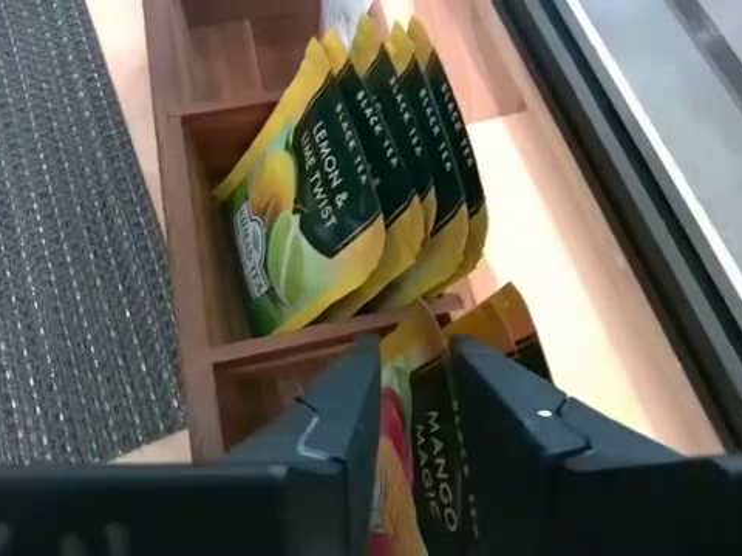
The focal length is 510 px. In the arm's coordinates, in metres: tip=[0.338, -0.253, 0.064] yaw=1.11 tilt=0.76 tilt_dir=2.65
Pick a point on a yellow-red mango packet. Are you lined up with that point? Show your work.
Yellow-red mango packet: at (416, 440)
Spot straight below the gripper: (425, 363)
Gap right in the picture ≈ -0.002 m
Gap up in the picture ≈ -0.016 m
Picture right, in the arm's axes = (cos(yaw), sin(yaw)) = (cos(1.11), sin(1.11)) = (0.445, 0.896)
Picture up, in the arm's axes = (-sin(yaw), cos(yaw)) = (-0.896, 0.445)
Move = gap right * picture right + gap up * picture up = -0.002 * (0.445, 0.896) + (-0.016) * (-0.896, 0.445) = (0.013, -0.009) m
New position = tip + move = (0.338, -0.253) + (0.013, -0.009) = (0.351, -0.262) m
Distance to move = sqrt(0.013^2 + (-0.009)^2) = 0.016 m
Lined up (within 0.02 m)? 0.016 < 0.02, so yes
